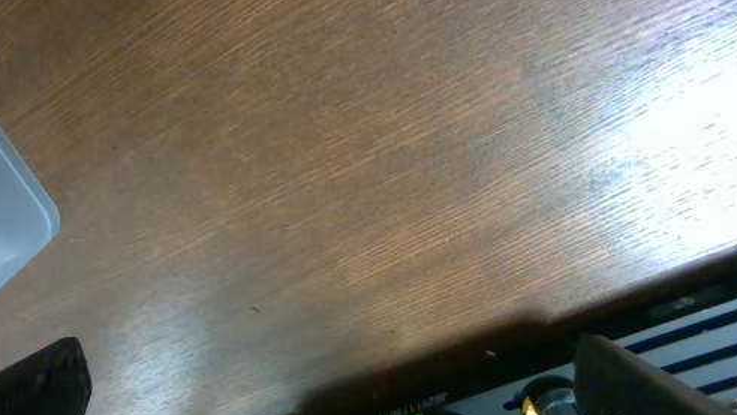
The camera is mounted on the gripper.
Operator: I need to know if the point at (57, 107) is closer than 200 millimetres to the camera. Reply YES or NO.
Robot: NO.
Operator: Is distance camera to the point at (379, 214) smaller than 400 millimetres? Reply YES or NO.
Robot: YES.
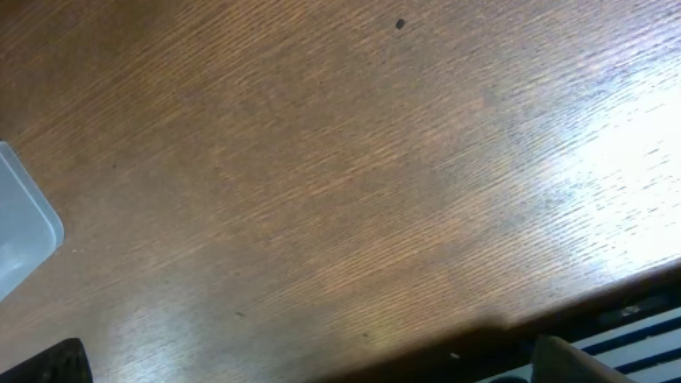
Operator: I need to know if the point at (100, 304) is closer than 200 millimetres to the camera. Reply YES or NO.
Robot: NO.
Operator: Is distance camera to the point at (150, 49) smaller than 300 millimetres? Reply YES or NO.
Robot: YES.
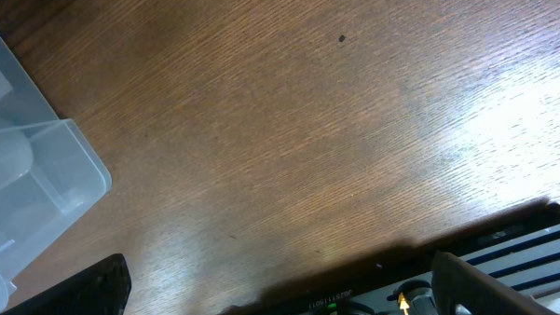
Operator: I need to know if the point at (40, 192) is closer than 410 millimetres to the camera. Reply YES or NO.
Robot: YES.
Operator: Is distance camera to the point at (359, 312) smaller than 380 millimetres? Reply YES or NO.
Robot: YES.
